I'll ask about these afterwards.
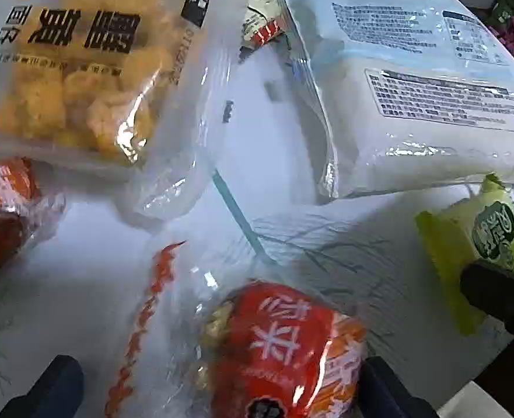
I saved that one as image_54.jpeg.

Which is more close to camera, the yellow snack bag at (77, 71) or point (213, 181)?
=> The yellow snack bag at (77, 71)
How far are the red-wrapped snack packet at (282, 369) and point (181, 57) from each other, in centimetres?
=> 10.3 cm
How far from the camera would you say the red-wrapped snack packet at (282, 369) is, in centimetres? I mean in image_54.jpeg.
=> 8.4 cm
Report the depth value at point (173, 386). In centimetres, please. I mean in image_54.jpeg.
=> 10.4 cm
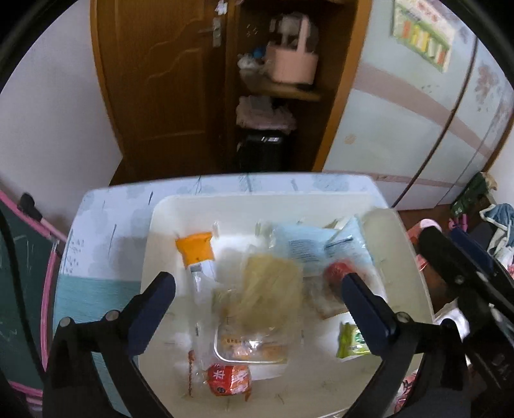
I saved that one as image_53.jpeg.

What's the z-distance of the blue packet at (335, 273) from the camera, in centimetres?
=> 20.0 cm
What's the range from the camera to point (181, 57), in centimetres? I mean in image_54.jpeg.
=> 11.5 cm
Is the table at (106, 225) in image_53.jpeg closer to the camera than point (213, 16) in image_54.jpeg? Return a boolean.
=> False
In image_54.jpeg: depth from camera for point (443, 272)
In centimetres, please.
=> 11.8 cm
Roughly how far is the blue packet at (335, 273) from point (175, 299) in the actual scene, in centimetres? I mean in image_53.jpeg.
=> 19.9 cm
